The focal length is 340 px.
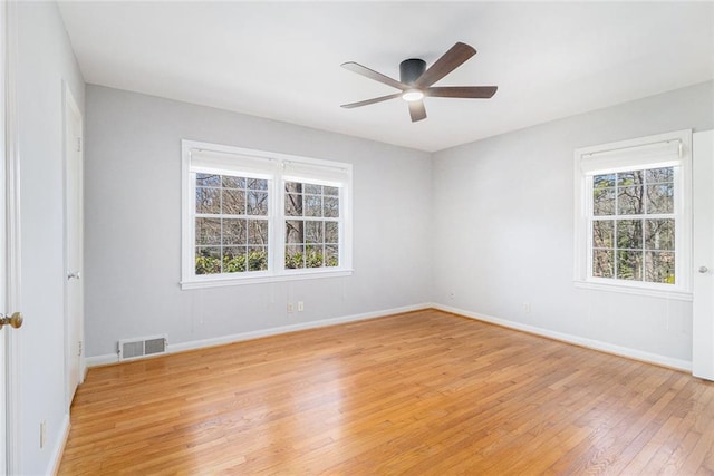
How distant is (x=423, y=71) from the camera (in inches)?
112

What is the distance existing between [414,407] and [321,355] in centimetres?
135

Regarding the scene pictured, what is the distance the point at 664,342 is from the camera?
3.45m

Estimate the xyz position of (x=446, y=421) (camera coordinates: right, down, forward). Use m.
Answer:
(0.62, 1.28, 2.38)

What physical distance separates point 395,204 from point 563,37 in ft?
10.8

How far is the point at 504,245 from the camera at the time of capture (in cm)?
488

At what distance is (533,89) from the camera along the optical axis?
135 inches

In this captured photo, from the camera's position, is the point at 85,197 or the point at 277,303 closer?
the point at 85,197

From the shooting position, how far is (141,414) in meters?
2.45

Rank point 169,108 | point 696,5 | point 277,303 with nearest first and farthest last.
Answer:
point 696,5, point 169,108, point 277,303

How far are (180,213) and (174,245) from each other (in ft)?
1.17

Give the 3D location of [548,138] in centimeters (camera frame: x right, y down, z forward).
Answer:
(243, -126, 436)

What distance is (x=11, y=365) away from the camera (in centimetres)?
130

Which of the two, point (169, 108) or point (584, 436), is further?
point (169, 108)

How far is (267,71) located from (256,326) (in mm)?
2837

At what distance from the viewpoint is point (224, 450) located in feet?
6.72

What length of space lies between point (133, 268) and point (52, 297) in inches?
63.6

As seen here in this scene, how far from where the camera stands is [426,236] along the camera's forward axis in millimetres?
5941

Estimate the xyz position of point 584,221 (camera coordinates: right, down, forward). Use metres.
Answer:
(2.69, -0.20, 4.06)

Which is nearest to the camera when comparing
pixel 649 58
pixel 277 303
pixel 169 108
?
pixel 649 58

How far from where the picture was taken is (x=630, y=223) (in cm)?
377

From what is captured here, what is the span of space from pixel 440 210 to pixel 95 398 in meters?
5.02

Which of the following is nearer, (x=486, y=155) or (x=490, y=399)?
(x=490, y=399)
